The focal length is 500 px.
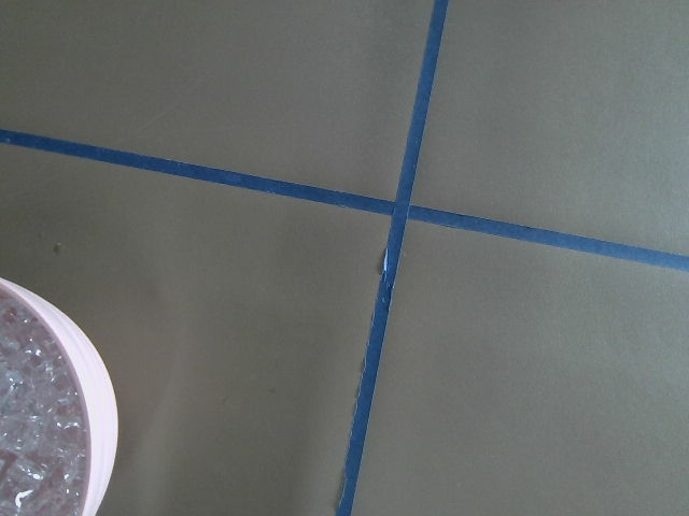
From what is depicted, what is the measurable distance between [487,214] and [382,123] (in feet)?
0.325

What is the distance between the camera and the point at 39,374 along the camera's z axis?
29.7cm

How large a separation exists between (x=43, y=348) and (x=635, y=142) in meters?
0.416

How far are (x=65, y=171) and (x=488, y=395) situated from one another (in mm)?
338

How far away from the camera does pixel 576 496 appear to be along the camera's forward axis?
33.1 centimetres

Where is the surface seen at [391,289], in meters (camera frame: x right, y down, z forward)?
(0.032, 0.023, 0.347)

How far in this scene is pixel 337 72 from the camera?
1.190ft

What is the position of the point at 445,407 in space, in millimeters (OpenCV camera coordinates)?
(67, 103, 338)

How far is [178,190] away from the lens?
0.356m

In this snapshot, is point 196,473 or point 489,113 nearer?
point 196,473

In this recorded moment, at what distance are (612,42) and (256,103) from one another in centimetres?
26.3

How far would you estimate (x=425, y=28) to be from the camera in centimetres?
36.5

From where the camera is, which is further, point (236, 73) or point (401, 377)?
point (236, 73)

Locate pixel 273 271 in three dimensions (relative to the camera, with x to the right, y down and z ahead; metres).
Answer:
(-0.050, 0.011, 0.349)

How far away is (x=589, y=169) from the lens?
0.353 metres

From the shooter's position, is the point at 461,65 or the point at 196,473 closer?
the point at 196,473

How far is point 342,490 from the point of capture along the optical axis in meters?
0.333

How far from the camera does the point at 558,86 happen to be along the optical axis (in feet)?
1.178

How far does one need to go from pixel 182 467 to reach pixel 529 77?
0.366m

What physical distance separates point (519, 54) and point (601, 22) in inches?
2.59

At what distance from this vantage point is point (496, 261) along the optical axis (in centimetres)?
34.7
